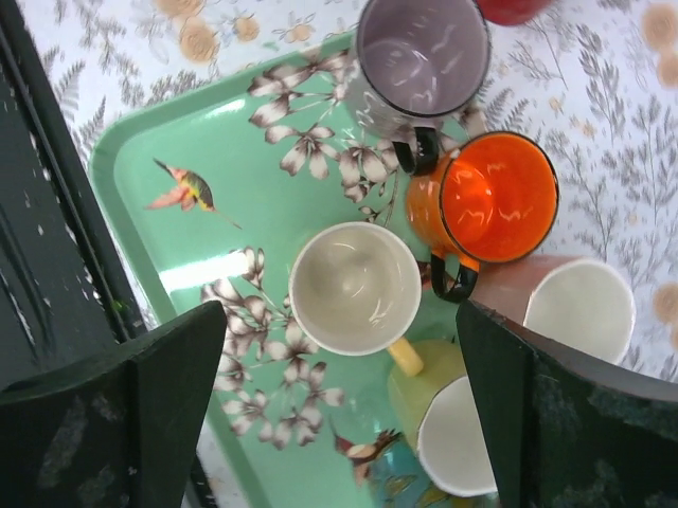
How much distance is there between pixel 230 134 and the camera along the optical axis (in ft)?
1.08

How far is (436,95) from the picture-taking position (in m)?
0.33

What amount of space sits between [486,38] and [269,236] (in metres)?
0.21

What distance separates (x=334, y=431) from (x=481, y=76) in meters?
0.30

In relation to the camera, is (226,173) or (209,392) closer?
(209,392)

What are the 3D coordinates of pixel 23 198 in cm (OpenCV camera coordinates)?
(-24.5, -4.6, 31.5)

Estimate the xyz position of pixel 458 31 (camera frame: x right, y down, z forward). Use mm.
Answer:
(79, -156, 282)

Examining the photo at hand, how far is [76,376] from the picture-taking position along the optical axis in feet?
0.27

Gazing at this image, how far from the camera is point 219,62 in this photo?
0.33 m

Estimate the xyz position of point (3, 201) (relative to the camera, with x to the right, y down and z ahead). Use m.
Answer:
(-0.259, -0.043, 0.313)

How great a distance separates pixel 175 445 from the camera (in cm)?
10.6

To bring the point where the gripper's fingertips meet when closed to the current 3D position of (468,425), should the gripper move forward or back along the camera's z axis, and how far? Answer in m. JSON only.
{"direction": "forward", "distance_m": 0.109}

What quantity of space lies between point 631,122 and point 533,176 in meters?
0.18

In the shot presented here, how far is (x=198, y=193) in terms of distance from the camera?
330 mm

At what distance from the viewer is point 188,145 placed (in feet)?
1.07

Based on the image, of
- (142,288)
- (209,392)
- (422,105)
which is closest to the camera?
(209,392)

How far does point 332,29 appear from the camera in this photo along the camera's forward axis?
339 mm

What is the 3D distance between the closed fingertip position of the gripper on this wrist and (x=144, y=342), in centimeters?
6.7

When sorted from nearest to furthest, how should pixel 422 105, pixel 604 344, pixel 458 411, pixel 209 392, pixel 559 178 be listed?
pixel 209 392 < pixel 458 411 < pixel 604 344 < pixel 422 105 < pixel 559 178

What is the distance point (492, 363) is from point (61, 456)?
10.0 centimetres

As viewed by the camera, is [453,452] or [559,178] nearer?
[453,452]

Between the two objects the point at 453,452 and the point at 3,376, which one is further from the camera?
the point at 3,376

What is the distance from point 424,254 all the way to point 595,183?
181 millimetres

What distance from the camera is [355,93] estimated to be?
299 millimetres

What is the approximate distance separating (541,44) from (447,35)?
12.9cm

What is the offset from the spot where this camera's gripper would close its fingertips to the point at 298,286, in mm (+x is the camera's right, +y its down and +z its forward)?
(-27, -2, 113)

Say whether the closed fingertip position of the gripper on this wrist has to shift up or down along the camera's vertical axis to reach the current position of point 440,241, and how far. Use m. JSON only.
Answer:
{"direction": "up", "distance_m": 0.031}
